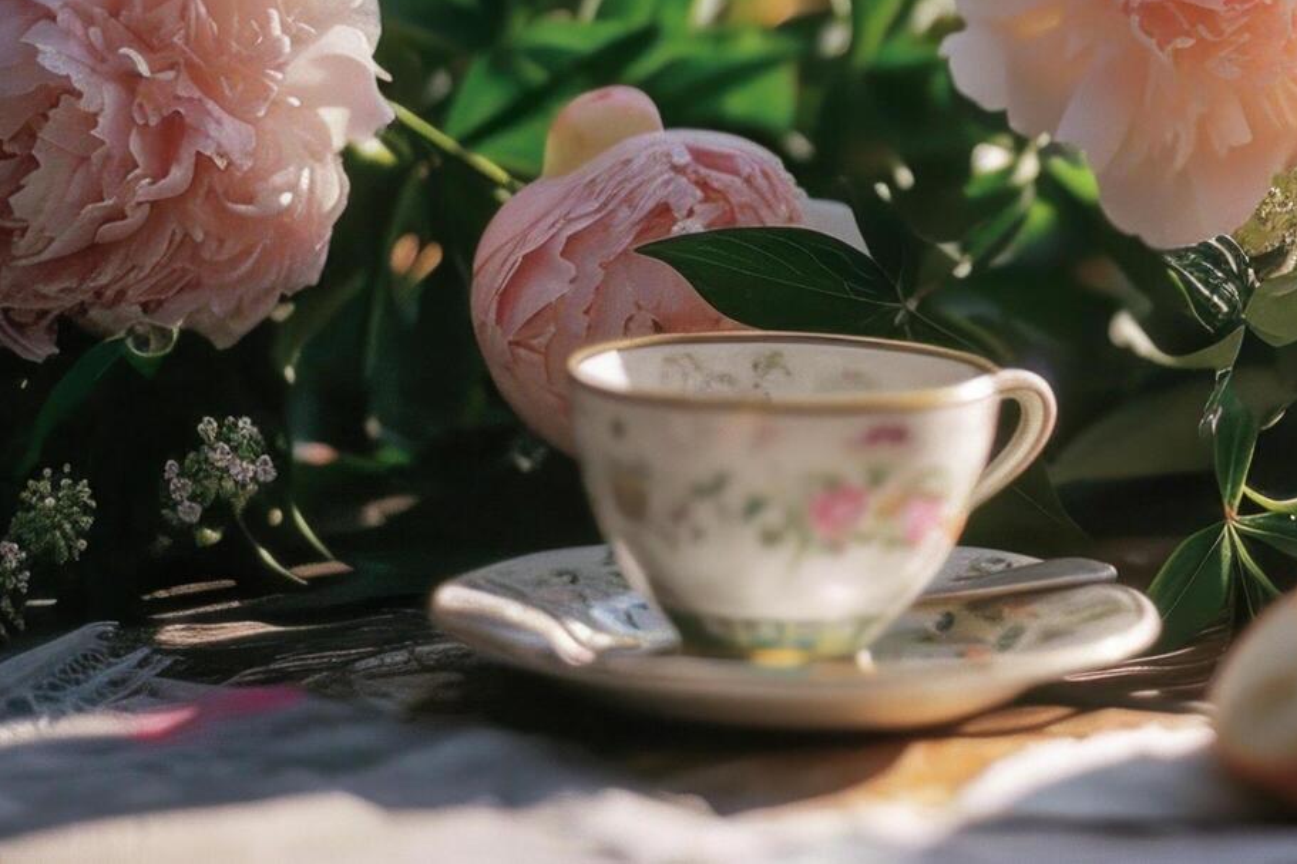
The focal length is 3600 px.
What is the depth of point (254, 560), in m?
0.87
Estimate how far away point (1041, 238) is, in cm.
93.9
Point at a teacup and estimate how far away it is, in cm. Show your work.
Location: (793, 478)
Endpoints: (588, 491), (1035, 453)
Size in pixels = √((1035 - 588)² + (491 - 453)²) = 449 px
Real size ≈ 9.1 cm
Distance = focal length × real size / size in pixels = 3600 × 9.1 / 449 = 73.0 cm
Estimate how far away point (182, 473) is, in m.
0.84
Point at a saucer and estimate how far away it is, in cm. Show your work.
Location: (822, 693)
Endpoints: (432, 622), (1135, 655)
Size in pixels = √((1135 - 432)² + (655 - 622)²) = 704 px
Real size ≈ 14.6 cm
Distance = focal length × real size / size in pixels = 3600 × 14.6 / 704 = 74.7 cm
